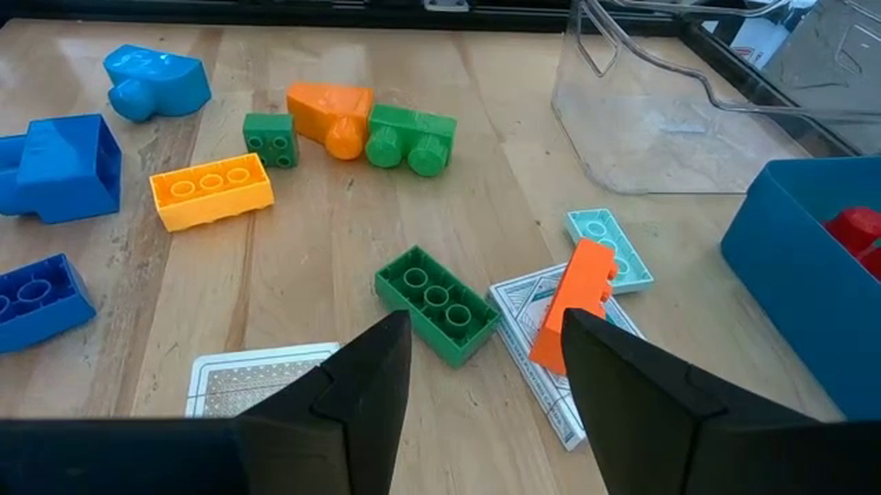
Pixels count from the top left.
After a pan to centre the yellow-orange brick at (211, 191) that stops halfway, on which side of centre does the yellow-orange brick at (211, 191) remain, left or right?
left
Suppose a robot must pull the yellow-orange brick at (211, 191), not push it, so it ends up further off-centre in the image. Which side of the yellow-orange brick at (211, 191) should the gripper hold, left or right?
left
